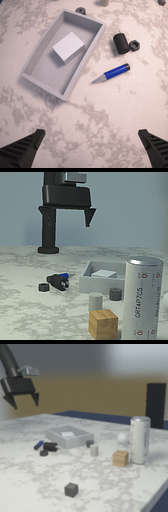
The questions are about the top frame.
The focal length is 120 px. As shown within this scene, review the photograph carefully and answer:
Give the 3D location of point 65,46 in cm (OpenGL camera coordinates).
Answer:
(-4.3, 8.5, -25.0)

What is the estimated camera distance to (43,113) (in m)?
0.264

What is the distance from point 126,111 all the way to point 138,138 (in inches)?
3.16

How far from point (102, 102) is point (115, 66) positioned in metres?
0.091

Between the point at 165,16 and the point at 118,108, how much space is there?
1.180 feet

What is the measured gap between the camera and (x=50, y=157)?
0.813 feet

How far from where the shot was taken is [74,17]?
0.879 ft

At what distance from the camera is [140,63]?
0.267 m

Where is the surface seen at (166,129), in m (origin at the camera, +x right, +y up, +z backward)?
(0.223, -0.125, -0.239)

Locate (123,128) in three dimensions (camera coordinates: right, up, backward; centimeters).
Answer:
(9.3, -10.6, -24.9)

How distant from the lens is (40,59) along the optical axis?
0.915ft

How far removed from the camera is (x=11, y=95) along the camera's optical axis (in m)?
0.275

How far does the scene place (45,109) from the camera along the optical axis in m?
0.265

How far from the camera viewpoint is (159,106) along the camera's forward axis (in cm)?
24.9

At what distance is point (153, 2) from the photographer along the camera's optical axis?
29.3 cm

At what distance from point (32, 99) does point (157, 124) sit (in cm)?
32.7

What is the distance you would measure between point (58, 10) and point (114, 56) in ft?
0.732
